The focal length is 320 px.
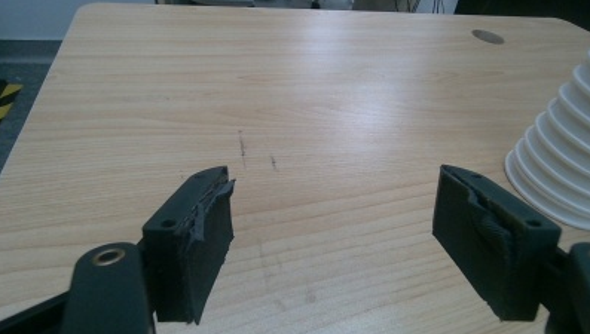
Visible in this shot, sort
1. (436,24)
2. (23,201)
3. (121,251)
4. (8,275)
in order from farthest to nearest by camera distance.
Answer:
(436,24)
(23,201)
(8,275)
(121,251)

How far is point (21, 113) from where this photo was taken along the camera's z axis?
116.6 centimetres

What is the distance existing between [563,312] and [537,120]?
0.742 ft

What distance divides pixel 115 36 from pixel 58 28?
1.342 metres

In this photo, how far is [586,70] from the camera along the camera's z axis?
7.86 inches

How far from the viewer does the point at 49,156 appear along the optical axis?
0.216 metres

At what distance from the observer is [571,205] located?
0.216 metres

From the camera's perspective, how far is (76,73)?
0.939 feet

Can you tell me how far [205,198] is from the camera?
0.270ft

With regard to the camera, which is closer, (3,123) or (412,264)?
(412,264)

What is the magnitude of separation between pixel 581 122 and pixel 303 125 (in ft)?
0.617

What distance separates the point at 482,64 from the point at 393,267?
343 millimetres

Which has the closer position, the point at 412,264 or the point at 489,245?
the point at 489,245

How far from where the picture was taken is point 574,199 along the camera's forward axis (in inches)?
8.43

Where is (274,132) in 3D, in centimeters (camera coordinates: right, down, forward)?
(-1.7, -2.7, 26.0)

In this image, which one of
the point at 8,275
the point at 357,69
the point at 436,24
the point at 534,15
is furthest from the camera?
the point at 534,15

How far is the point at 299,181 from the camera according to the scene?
0.742 feet

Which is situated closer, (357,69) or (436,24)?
(357,69)

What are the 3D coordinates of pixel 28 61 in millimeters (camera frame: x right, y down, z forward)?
(-1140, -452, 1396)

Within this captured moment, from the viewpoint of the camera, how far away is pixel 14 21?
1.291 m

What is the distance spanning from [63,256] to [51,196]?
0.045m

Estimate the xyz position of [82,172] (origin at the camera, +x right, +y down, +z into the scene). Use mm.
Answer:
(-137, 4, 209)

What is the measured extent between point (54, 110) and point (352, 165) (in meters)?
0.232
